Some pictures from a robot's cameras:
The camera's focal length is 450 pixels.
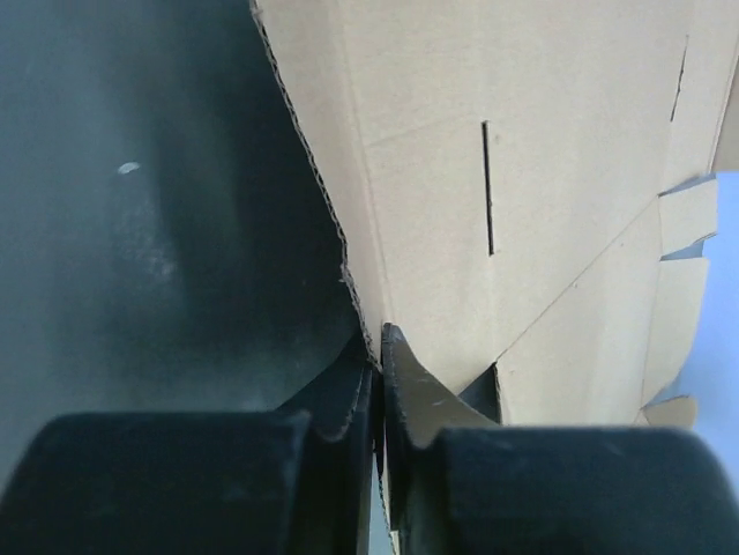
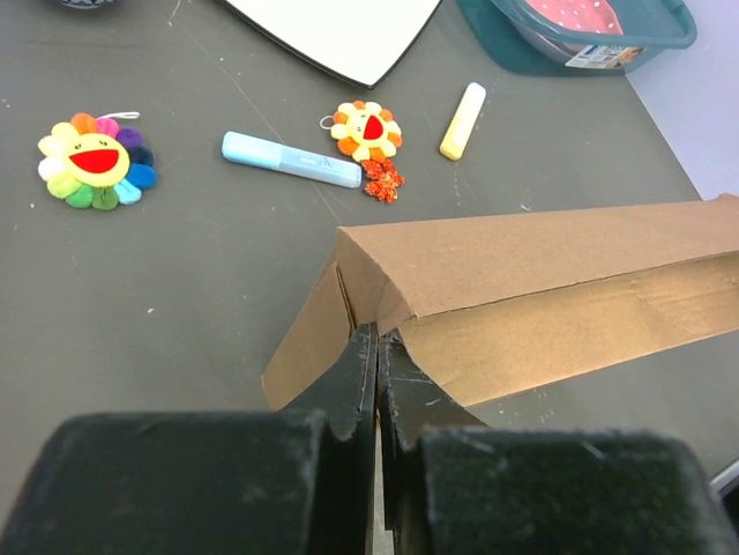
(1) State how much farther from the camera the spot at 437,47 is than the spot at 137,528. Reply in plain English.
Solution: That's about 49.9 cm.
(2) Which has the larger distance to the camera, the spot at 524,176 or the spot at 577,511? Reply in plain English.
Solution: Farther: the spot at 524,176
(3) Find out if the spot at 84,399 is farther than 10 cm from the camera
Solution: yes
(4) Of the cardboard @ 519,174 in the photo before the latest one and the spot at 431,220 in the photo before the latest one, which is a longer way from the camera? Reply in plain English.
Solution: the cardboard @ 519,174 in the photo before the latest one
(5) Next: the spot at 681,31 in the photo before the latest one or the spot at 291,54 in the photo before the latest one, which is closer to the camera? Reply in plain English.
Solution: Looks like the spot at 291,54 in the photo before the latest one.
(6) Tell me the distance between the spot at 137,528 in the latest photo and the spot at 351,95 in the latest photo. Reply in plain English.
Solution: 46.5 cm
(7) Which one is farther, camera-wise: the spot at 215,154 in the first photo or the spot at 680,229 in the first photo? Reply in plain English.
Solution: That's the spot at 680,229 in the first photo.
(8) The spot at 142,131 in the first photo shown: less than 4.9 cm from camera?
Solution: no
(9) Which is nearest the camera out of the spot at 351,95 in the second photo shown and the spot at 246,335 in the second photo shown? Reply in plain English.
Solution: The spot at 246,335 in the second photo shown.
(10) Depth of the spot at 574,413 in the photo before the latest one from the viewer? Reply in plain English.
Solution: Roughly 32.2 cm.
